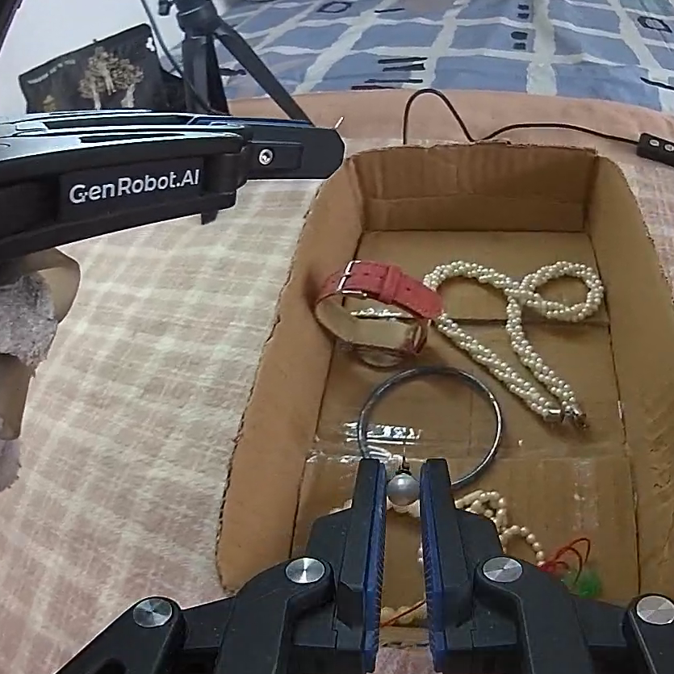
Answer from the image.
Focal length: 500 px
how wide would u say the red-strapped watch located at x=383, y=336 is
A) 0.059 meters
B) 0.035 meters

A

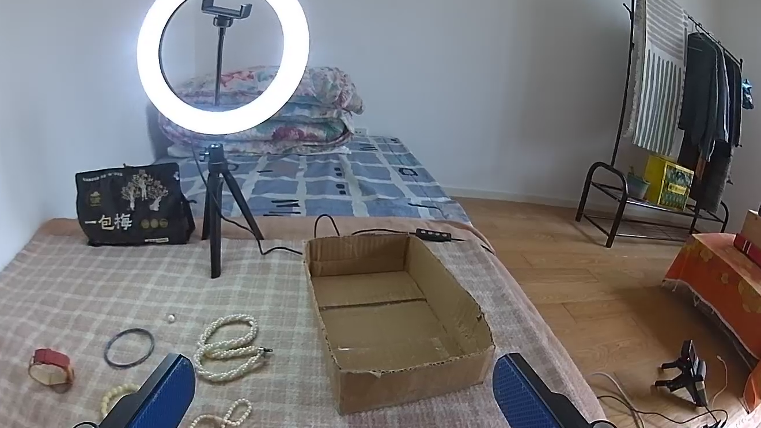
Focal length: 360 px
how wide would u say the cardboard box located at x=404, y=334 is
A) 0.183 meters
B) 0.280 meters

A

